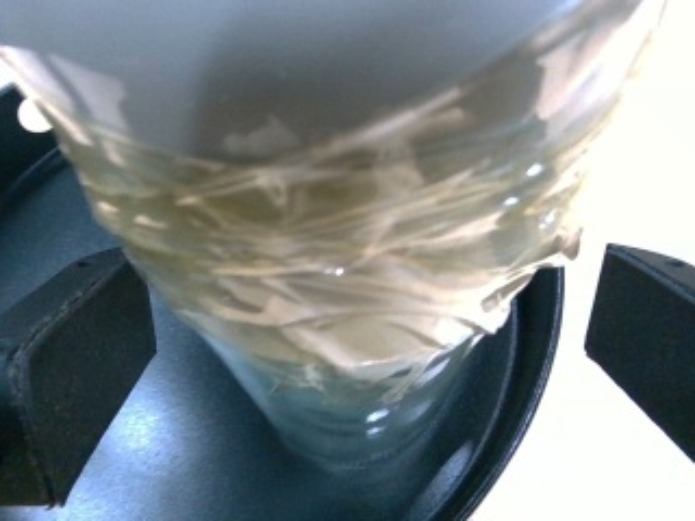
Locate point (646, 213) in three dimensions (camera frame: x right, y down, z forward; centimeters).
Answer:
(12.4, -1.9, 20.0)

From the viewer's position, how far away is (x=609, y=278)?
0.281 ft

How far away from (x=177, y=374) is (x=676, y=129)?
246 mm

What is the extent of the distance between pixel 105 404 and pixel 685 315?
0.091 meters

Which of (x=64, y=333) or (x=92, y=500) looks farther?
(x=92, y=500)

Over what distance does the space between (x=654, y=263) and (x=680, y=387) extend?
0.065 feet

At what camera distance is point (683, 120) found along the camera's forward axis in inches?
8.89

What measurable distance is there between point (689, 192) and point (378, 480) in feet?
0.580

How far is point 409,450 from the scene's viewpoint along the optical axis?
6.13 inches

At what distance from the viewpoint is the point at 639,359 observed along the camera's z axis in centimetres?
8.0

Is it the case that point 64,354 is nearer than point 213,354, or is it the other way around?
point 64,354

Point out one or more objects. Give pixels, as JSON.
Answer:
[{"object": "clear jar", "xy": [337, 218]}]

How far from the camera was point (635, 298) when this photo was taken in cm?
8.0

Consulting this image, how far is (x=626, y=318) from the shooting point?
82 millimetres

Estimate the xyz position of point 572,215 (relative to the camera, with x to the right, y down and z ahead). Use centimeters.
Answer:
(9.4, -1.9, 20.1)

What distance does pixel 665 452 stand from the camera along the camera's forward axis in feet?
0.503

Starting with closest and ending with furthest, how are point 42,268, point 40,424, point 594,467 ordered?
point 40,424 < point 594,467 < point 42,268

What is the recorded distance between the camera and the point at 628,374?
0.271 ft
